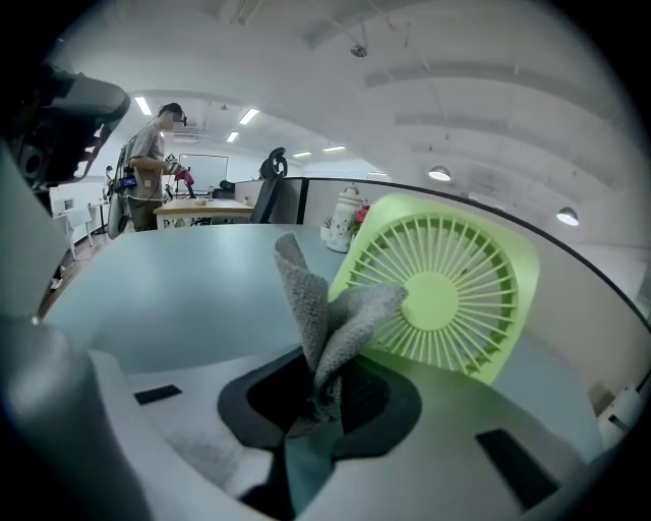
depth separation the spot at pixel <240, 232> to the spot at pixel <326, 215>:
9 in
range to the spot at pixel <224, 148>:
147 in
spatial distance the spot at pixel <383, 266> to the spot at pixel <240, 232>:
19 in
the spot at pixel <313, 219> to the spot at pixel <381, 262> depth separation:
25 in
